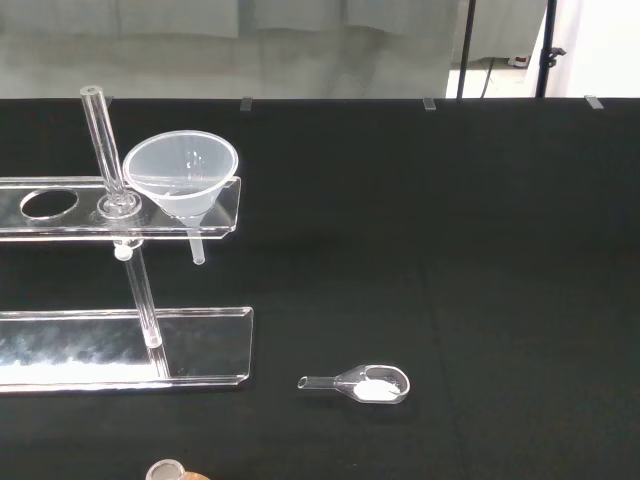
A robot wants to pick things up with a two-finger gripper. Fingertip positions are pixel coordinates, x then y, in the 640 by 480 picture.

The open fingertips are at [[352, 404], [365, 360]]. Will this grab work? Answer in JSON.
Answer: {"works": true}

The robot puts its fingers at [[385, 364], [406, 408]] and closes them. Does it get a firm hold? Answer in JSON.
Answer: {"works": true}

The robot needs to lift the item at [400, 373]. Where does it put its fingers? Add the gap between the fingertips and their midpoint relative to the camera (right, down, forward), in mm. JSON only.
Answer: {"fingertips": [[326, 377], [417, 390]], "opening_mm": 88, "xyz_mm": [47, 139, 593]}

